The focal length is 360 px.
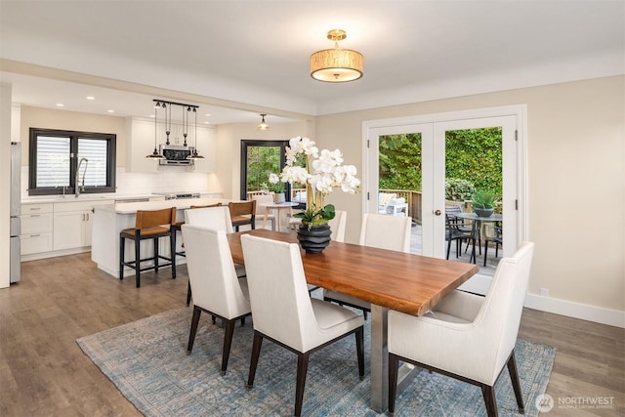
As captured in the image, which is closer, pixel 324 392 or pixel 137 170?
pixel 324 392

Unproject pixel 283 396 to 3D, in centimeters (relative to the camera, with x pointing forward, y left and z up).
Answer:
(214, 17, -112)

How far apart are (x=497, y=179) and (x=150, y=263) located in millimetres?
4451

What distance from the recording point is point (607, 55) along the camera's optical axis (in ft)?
10.4

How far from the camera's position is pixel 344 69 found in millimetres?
2541

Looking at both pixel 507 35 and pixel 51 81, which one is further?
pixel 51 81

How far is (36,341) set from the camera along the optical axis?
2830mm

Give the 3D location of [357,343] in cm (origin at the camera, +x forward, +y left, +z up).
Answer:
(233, -29, -87)

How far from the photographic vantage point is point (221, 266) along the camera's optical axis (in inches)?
90.7

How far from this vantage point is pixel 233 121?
713 centimetres

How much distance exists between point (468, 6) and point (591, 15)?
903mm

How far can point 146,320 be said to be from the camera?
3238mm

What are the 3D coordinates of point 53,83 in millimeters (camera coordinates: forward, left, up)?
(4242, 3054, 1472)

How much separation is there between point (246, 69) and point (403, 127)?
2051mm

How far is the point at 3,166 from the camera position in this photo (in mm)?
3979

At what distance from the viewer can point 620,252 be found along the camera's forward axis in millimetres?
3223

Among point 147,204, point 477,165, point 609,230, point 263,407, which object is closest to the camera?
point 263,407

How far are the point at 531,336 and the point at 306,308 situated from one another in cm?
223

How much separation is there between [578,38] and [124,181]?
273 inches

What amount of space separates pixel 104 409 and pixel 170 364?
1.70 ft

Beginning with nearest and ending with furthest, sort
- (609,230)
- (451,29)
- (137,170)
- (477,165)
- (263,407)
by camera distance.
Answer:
1. (263,407)
2. (451,29)
3. (609,230)
4. (477,165)
5. (137,170)

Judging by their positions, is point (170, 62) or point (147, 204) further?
point (147, 204)

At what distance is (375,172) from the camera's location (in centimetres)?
488
